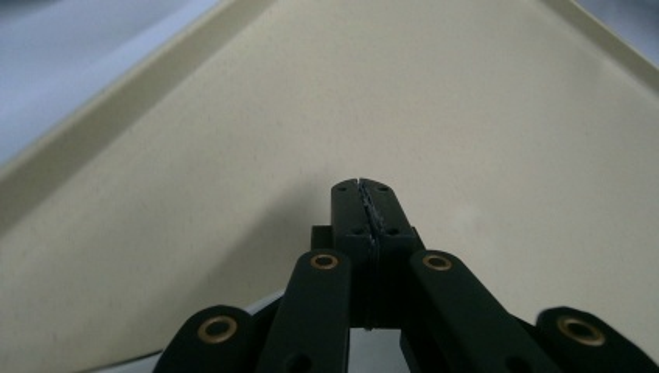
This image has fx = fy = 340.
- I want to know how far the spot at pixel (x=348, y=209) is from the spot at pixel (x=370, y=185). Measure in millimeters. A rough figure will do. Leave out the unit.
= 14
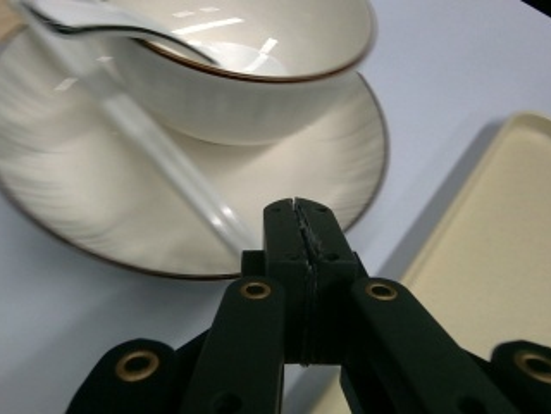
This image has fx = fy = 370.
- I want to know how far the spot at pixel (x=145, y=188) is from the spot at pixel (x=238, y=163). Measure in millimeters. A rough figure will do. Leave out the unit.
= 47
